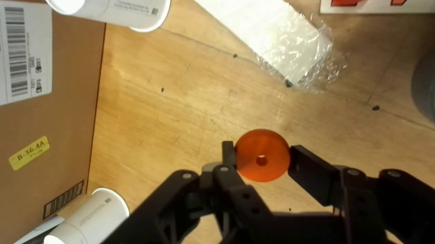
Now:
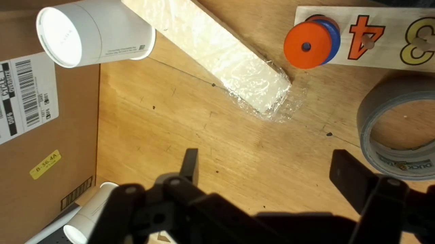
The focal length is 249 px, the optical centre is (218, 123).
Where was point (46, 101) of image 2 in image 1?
[38, 68]
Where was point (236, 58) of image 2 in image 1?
[267, 13]
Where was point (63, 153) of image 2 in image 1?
[52, 143]
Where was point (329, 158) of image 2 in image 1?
[374, 140]
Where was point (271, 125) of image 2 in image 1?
[303, 102]
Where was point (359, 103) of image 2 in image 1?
[415, 64]
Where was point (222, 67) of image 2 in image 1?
[250, 25]
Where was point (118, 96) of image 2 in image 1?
[121, 79]
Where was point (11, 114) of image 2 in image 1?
out of view
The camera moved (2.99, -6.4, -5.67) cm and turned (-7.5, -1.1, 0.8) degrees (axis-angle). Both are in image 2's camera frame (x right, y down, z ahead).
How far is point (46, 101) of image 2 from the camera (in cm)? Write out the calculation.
In image 1: (38, 68)
Lens distortion: small
Corrected for the turn = (38, 68) rotated by (7.5, 1.1, -0.8) degrees = (38, 36)
Parallax in y = 36 − 101 = -65 px
Pixels from centre = 36 − 123 = -87 px
Depth = (focal length × move down − pixels from centre × move ahead) / parallax = (249 × (-6.4) − (-87) × (-5.67)) / (-65) = (-1593.6 − 493.29) / (-65) = -2086.89 / (-65) = 32.1 cm
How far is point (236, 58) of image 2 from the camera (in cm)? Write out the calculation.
In image 1: (267, 13)
Lens distortion: small
Corrected for the turn = (267, 13) rotated by (7.5, 1.1, -0.8) degrees = (274, -30)
Parallax in y = -30 − 58 = -88 px
Pixels from centre = -30 − 123 = -153 px
Depth = (focal length × move down − pixels from centre × move ahead) / parallax = (249 × (-6.4) − (-153) × (-5.67)) / (-88) = (-1593.6 − 867.51) / (-88) = -2461.11 / (-88) = 28.0 cm
